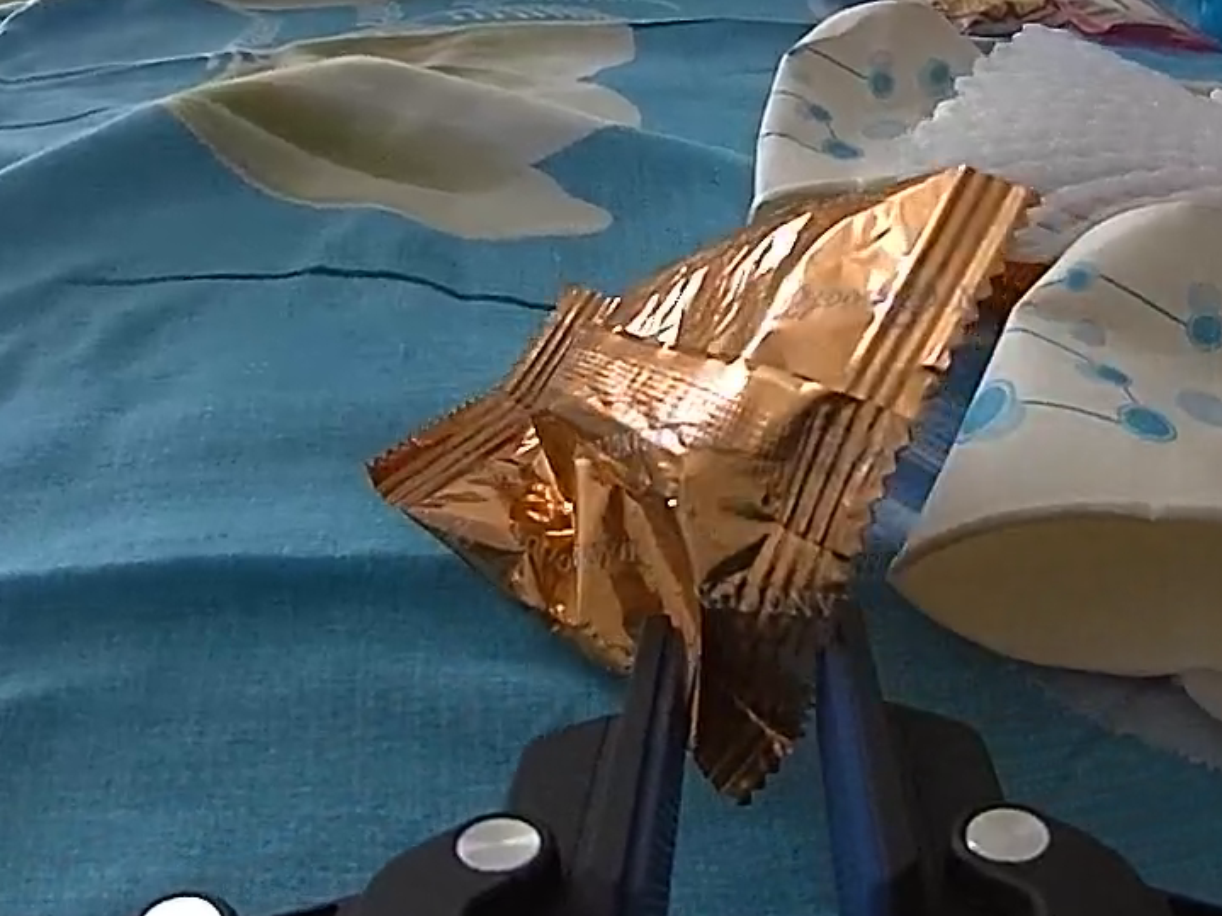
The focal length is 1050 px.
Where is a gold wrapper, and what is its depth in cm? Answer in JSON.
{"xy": [692, 446], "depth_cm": 11.8}
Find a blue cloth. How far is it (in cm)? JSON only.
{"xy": [12, 607], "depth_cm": 13.7}
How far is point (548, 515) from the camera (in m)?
0.134
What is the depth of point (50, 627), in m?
0.137
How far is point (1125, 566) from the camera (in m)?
0.139
